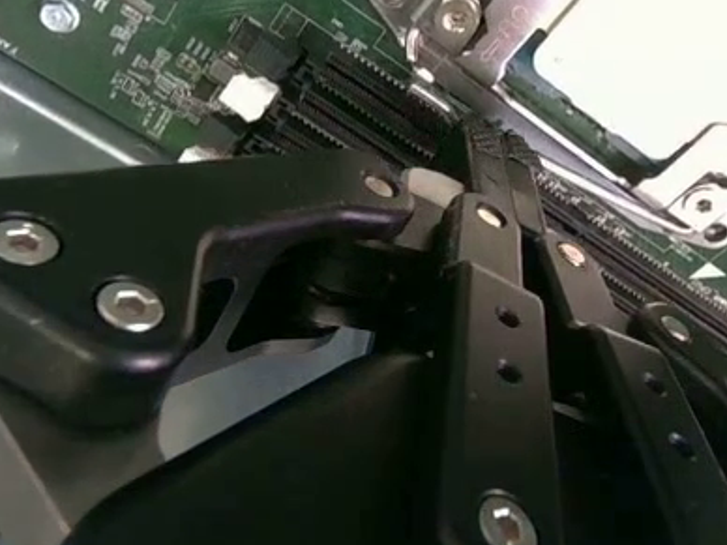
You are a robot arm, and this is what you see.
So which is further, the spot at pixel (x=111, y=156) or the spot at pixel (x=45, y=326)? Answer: The spot at pixel (x=111, y=156) sits farther back.
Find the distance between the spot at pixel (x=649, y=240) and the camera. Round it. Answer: I'd say 17cm.
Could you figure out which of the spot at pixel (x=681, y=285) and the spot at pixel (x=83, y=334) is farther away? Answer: The spot at pixel (x=681, y=285) sits farther back.
